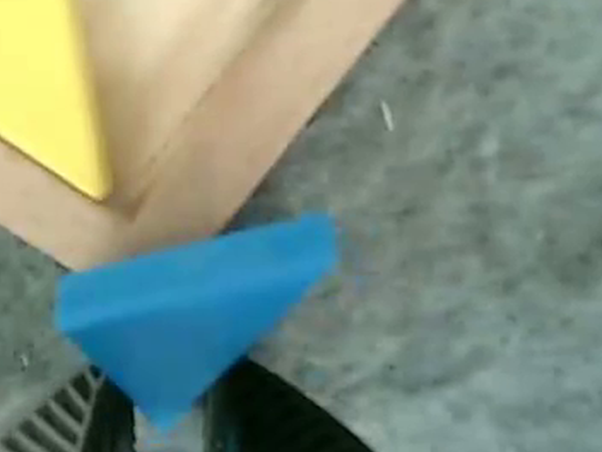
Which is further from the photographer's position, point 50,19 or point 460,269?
point 460,269

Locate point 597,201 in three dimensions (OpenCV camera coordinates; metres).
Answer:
(0.043, -0.004, 0.117)

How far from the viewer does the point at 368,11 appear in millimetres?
97

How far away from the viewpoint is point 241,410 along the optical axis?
10.2 centimetres

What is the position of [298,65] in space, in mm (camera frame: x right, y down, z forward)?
(0, -20, 99)

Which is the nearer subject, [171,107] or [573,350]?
[171,107]

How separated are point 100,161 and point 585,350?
0.267 feet

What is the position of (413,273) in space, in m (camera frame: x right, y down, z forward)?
(0.017, 0.007, 0.119)

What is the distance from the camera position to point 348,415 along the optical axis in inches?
5.08

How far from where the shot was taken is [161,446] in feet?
0.42

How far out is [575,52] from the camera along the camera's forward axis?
0.11 m

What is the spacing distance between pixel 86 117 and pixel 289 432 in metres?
0.05

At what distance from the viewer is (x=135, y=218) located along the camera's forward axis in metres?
0.11

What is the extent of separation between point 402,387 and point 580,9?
0.06 m

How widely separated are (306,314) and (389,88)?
3.7 centimetres

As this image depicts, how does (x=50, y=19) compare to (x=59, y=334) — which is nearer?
(x=50, y=19)

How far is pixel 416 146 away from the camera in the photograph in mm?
111

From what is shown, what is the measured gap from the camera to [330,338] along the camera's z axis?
0.402ft

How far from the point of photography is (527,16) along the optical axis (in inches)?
4.12

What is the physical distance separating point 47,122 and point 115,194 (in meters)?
0.01

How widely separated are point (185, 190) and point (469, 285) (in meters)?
0.05
